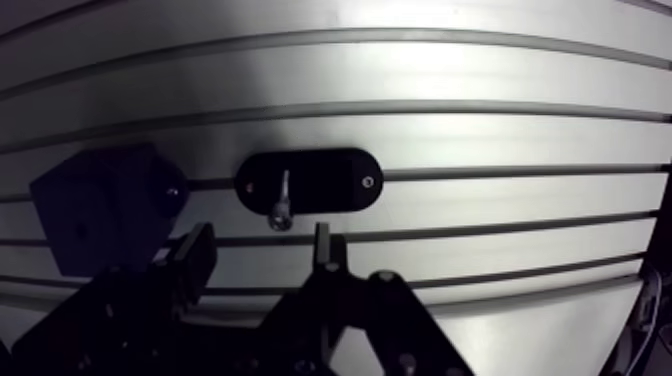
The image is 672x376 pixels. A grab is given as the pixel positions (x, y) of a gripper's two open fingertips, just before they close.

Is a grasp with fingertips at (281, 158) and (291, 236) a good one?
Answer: Yes

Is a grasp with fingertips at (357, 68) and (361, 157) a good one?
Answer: No

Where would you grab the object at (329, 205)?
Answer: [[350, 136], [351, 217]]

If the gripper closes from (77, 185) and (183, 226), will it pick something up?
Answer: No

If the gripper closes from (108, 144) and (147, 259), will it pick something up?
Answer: Yes

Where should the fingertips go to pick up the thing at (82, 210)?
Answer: [[59, 156], [107, 261]]

